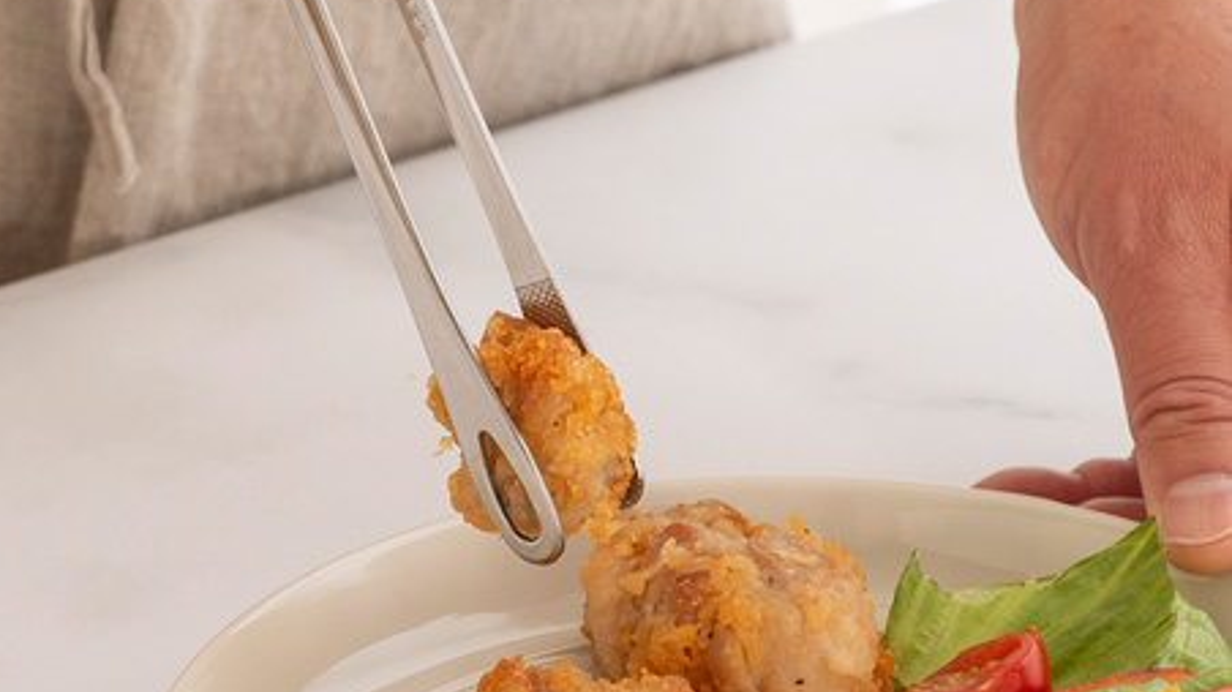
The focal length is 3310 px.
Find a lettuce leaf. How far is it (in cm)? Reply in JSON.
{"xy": [1067, 617], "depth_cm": 59.7}
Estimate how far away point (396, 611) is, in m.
0.62
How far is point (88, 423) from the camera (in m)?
0.76
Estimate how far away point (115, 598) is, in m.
0.67
